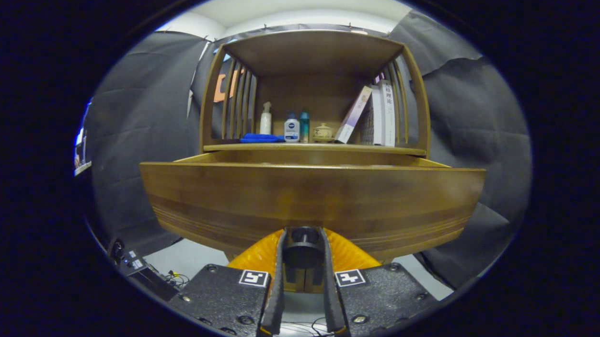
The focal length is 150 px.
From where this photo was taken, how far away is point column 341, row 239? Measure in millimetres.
It's about 113mm away.

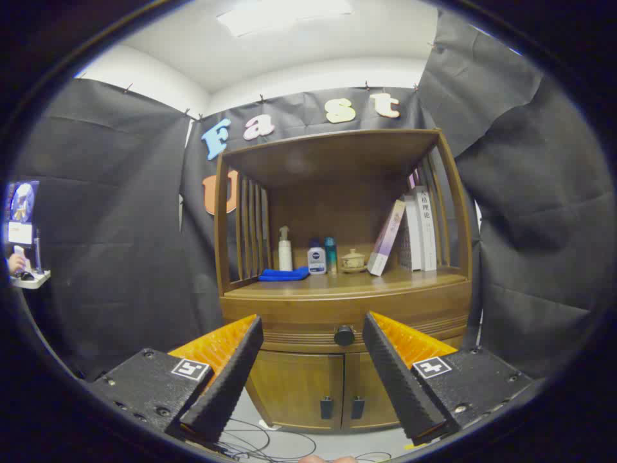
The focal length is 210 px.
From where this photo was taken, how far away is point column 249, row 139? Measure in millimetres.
It's about 1237mm away.

